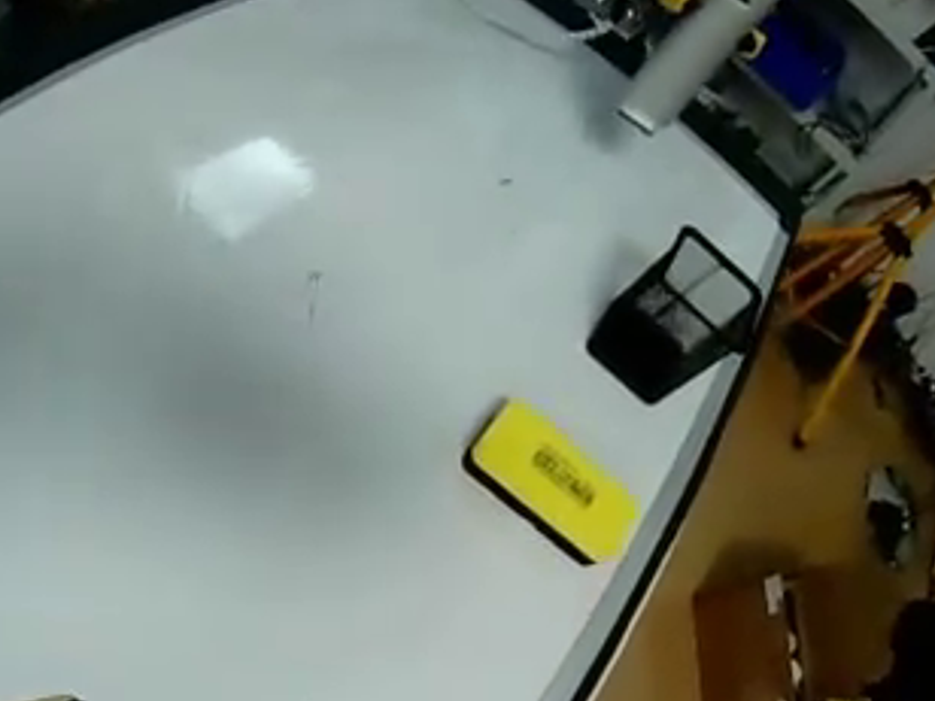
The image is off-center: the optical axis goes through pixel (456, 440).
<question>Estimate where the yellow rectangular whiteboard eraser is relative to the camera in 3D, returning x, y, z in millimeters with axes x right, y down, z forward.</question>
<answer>(45, 14, 378)</answer>
